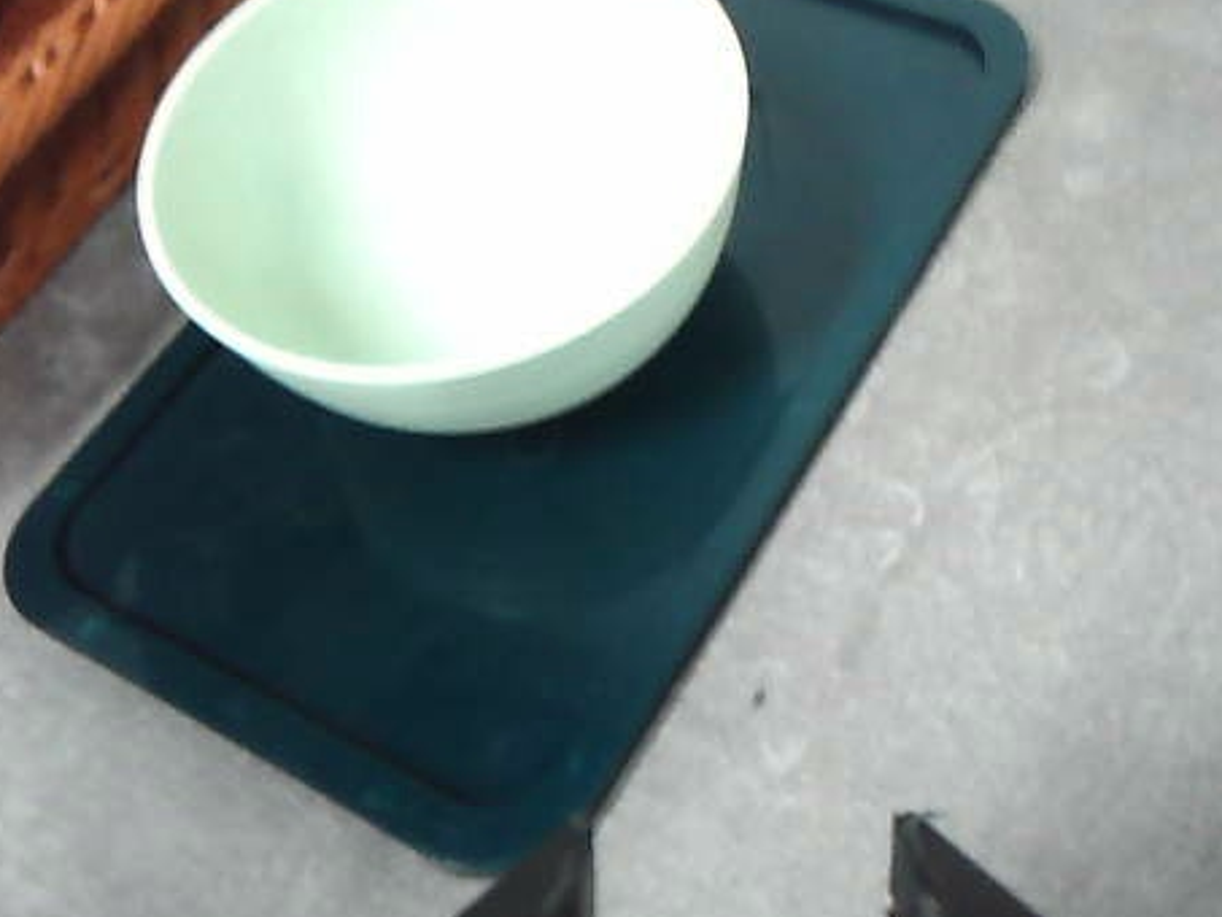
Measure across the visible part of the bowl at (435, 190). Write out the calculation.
True size ≈ 13.1 cm
Opposite edges: (138, 178), (737, 178)
Size in pixels = 737 − 138 = 599 px
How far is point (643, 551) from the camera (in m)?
0.282
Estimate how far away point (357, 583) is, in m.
0.286
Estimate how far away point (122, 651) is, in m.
0.278
